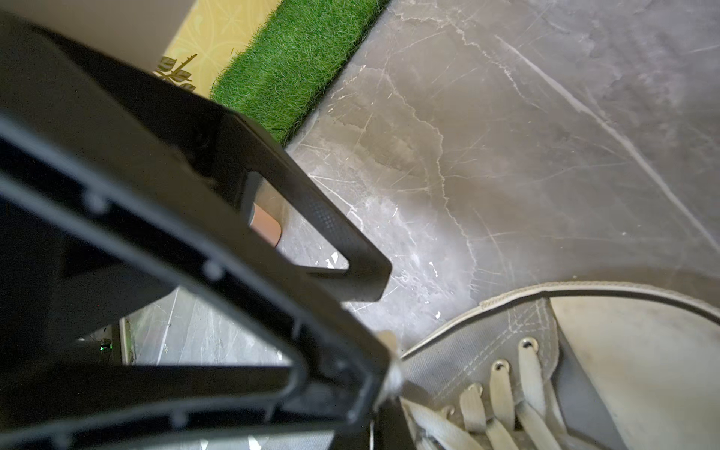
Q: What distance separates the shoe at (506, 351) from the camera?
A: 12.0 cm
Q: Tell me the sideways offset of the shoe at (506, 351) relative to the end effector.
A: right: 6.5 cm
